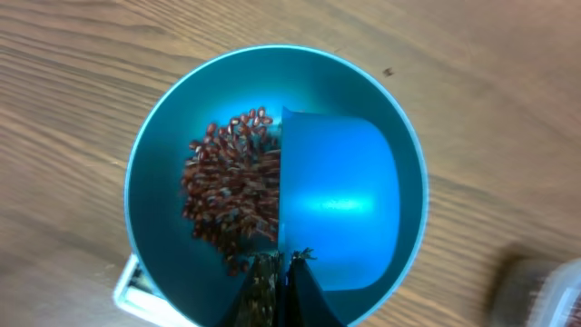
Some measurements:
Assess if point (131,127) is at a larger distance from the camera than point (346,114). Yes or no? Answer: Yes.
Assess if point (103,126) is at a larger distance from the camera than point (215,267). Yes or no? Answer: Yes.
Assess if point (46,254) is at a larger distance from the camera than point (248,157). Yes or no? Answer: Yes.
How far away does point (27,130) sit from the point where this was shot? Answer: Approx. 24.1 cm.
